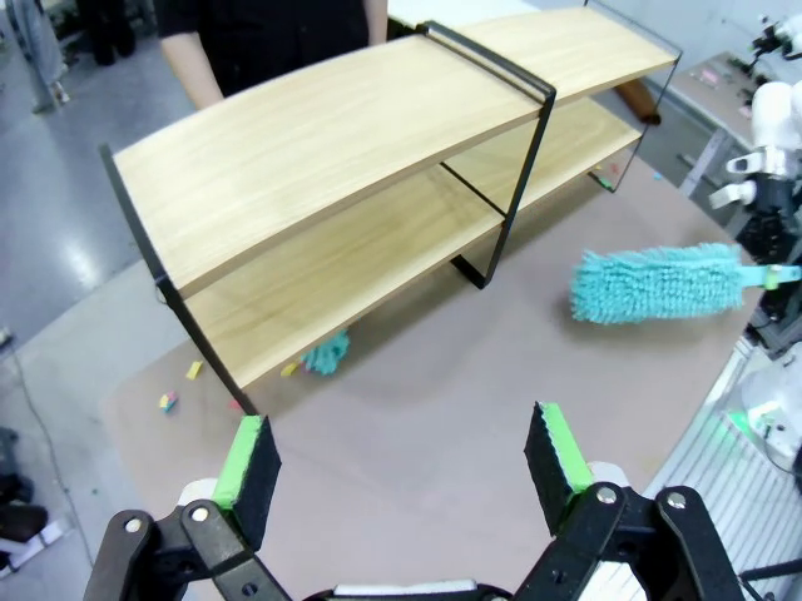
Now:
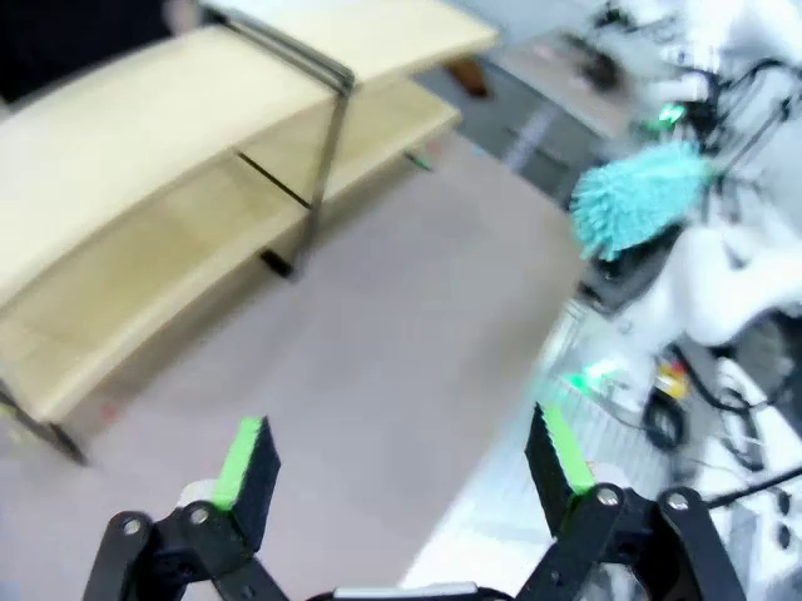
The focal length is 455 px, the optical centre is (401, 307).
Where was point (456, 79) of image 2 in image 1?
[624, 101]
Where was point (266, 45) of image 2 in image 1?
[470, 59]
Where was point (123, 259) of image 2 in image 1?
[327, 249]
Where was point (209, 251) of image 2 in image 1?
[412, 249]
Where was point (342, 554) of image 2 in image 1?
[495, 554]
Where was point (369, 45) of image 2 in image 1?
[563, 65]
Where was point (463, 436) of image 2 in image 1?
[628, 455]
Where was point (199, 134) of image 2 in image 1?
[419, 136]
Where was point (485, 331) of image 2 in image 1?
[660, 354]
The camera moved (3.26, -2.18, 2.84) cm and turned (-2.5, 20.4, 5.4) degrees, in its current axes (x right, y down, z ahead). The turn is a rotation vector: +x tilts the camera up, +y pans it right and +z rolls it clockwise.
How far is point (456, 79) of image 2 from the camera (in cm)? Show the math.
Same point in image 1: (624, 101)
Lens distortion: too large to triangulate
Depth ~ 286.1 cm
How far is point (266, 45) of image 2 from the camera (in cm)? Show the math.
Same point in image 1: (470, 59)
Lens distortion: too large to triangulate
Depth ~ 42.6 cm
